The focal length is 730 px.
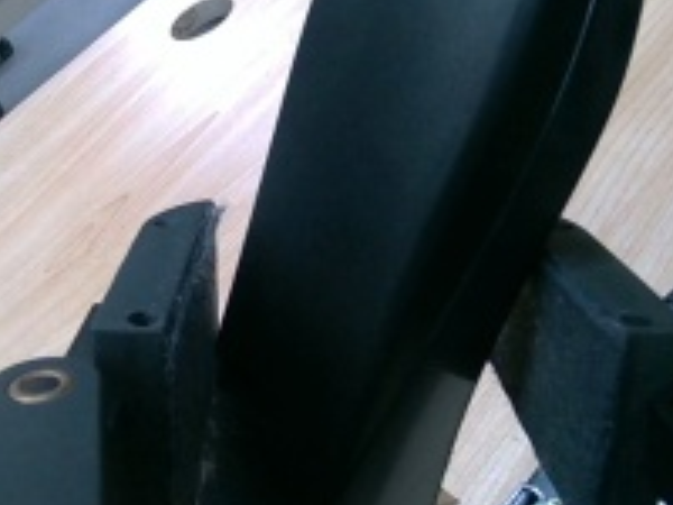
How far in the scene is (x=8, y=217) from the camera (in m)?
0.43

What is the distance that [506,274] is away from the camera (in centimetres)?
8.2

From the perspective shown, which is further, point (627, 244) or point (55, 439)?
point (627, 244)

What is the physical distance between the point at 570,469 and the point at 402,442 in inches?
0.71

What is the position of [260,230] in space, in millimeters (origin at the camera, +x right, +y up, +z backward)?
(-9, 3, -86)

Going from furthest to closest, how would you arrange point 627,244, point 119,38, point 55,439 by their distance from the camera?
point 119,38
point 627,244
point 55,439

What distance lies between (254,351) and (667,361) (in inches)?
1.71

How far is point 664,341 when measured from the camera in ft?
0.23

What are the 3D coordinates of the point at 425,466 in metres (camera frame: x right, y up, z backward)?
(0.010, -0.025, -0.087)

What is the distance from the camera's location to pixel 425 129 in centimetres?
7.5

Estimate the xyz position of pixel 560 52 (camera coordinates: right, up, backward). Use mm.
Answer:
(22, 20, -73)

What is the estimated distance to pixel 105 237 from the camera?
385mm

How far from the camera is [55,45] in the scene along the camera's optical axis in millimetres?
1973

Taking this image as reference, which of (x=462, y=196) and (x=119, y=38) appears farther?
(x=119, y=38)

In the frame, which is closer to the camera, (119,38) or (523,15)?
(523,15)

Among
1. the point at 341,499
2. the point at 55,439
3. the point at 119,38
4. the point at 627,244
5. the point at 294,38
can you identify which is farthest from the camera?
the point at 119,38

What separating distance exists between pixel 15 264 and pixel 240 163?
143 millimetres

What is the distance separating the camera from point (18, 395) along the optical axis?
6.5 cm

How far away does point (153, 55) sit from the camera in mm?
495

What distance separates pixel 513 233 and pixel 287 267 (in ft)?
0.08

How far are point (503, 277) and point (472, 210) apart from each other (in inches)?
0.43

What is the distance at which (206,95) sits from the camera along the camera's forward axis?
0.44 m
